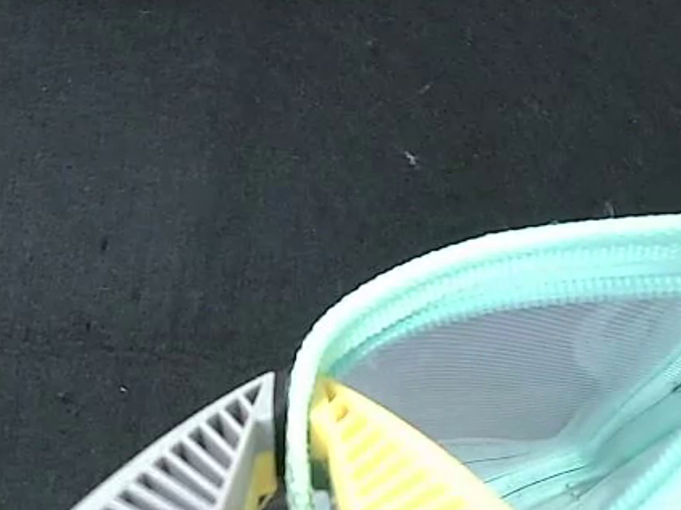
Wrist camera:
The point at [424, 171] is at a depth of 30 cm.
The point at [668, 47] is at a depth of 32 cm.
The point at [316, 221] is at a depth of 30 cm.
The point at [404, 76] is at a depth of 31 cm.
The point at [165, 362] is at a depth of 28 cm.
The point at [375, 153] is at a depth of 30 cm.
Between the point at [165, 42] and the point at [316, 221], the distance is 10 cm.
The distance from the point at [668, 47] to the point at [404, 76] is 11 cm.
